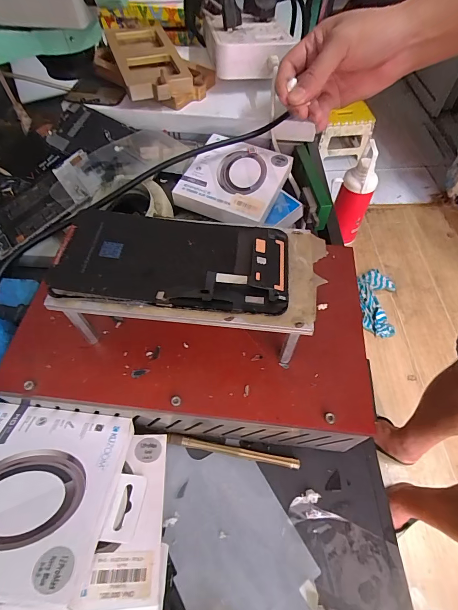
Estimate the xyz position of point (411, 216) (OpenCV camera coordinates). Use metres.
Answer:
(0.848, -0.413, 1.532)

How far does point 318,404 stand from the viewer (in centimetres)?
21.9

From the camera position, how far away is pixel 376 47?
32.5 centimetres

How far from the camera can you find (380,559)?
240mm

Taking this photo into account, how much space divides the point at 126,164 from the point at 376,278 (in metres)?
1.18

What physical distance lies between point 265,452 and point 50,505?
15.6cm

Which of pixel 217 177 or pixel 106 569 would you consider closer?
pixel 106 569

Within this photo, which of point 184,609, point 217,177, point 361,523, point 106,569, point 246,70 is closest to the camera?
point 106,569

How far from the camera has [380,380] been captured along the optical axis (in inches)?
44.04

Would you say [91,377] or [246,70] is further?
[246,70]

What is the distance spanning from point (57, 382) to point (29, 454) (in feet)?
0.16

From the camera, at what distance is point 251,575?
229 mm

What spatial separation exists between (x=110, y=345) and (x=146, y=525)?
121 mm

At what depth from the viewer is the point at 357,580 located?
233 mm

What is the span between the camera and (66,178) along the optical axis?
0.38 meters

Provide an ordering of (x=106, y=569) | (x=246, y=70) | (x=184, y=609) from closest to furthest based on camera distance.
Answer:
1. (x=106, y=569)
2. (x=184, y=609)
3. (x=246, y=70)

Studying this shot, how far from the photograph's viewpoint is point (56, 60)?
0.35 metres

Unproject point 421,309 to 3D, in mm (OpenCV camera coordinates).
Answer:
(749, 16, 1281)

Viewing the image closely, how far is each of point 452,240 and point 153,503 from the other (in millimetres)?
1684

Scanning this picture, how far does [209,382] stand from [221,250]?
9.0 centimetres

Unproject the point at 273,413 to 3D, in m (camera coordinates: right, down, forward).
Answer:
(0.029, 0.071, 0.216)

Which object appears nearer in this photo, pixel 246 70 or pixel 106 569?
pixel 106 569

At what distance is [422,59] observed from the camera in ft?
1.13
